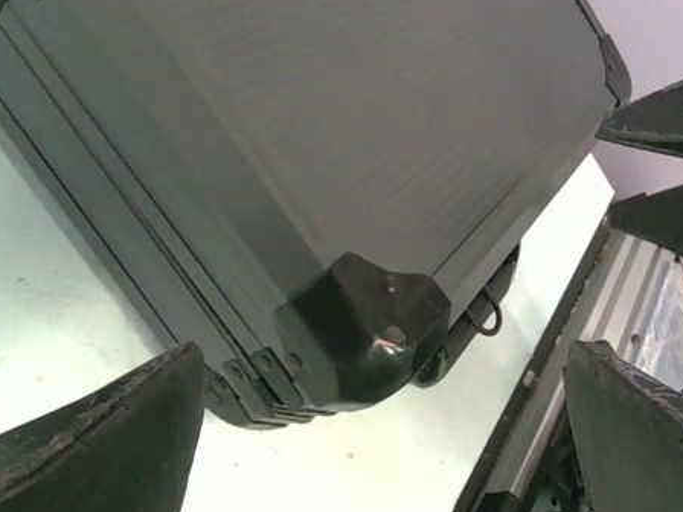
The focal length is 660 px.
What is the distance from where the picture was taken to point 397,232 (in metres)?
0.235

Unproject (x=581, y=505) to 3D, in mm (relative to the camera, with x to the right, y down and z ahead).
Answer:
(154, 160, 403)

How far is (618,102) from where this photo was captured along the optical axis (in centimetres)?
39.5

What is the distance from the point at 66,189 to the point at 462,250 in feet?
0.496

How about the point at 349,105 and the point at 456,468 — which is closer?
the point at 349,105

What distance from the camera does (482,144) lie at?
287 millimetres

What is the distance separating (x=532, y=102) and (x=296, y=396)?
194mm

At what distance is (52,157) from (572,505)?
0.350m

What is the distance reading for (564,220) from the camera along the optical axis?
526 millimetres

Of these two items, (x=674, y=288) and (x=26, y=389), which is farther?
(x=674, y=288)

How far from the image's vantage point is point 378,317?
21.2 centimetres

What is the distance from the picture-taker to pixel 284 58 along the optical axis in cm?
23.1

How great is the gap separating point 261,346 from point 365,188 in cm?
6.6

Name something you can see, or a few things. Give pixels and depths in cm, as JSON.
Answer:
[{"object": "case", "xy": [320, 93], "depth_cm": 23.6}]

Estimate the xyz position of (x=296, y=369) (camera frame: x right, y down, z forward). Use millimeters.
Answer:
(-15, 38, 221)

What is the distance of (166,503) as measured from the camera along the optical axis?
0.405ft

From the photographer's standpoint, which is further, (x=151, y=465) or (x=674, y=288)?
(x=674, y=288)

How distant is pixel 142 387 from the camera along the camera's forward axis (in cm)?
11.4
